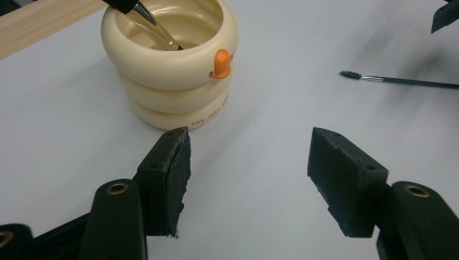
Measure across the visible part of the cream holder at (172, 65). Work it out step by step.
Physical size ~ 8.1 cm
Edges: (115, 65), (232, 65)
Size in pixels = 232 - 115 = 117 px
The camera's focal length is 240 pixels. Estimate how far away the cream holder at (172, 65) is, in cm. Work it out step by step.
Distance from the camera = focal length * physical size / size in pixels = 240 * 8.1 / 117 = 16.6 cm
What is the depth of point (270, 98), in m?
0.268
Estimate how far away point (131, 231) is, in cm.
5.3
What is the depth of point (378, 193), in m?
0.070
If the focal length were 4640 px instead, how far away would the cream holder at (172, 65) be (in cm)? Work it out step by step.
Distance from the camera = focal length * physical size / size in pixels = 4640 * 8.1 / 117 = 321.2 cm
